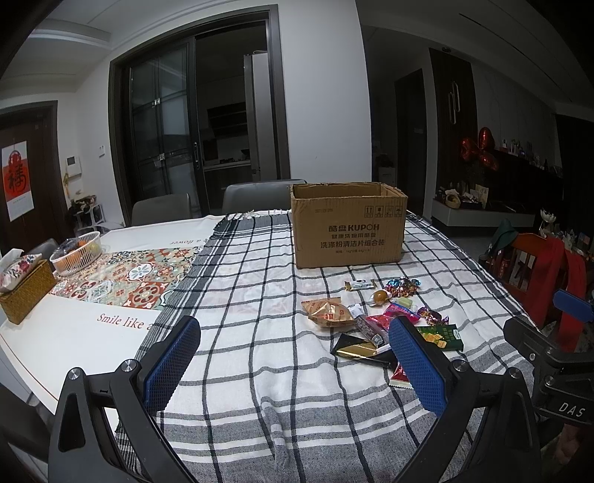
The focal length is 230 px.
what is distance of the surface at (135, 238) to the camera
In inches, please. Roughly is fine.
30 in
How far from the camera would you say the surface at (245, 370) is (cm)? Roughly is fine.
26 cm
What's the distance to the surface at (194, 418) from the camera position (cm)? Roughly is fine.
19 cm
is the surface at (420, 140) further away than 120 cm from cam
Yes
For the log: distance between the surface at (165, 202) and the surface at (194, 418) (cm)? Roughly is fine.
98 cm
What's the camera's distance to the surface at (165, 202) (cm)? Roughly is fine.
93 cm
